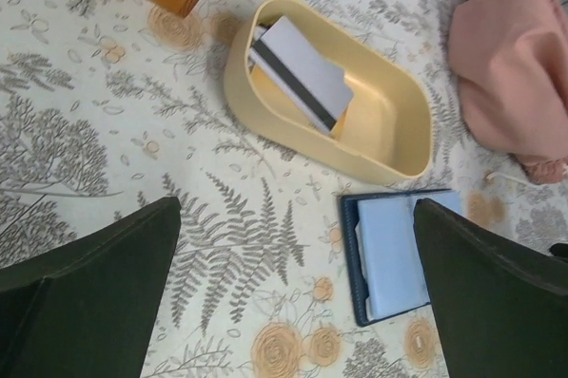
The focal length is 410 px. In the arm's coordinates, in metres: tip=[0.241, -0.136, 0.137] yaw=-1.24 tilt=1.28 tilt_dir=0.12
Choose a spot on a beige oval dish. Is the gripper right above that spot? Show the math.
Beige oval dish: at (378, 145)
Going straight down, the gripper lands at: (177, 243)
Error right in the picture ≈ 0.176 m
Error up in the picture ≈ 0.101 m
Picture right, in the arm's axes = (cos(yaw), sin(yaw)) = (cos(-1.24), sin(-1.24)) = (0.325, -0.946)
Picture up, in the arm's axes = (-sin(yaw), cos(yaw)) = (0.946, 0.325)
Move = error right × picture right + error up × picture up = 0.176 × (0.325, -0.946) + 0.101 × (0.946, 0.325) = (0.153, -0.134) m
Goal = tip + move = (0.241, -0.136) + (0.153, -0.134) = (0.394, -0.270) m
Distance to move = √(0.153² + (-0.134)²) = 0.203 m
Lined up (within 0.02 m)? 0.203 ≥ 0.02, so no
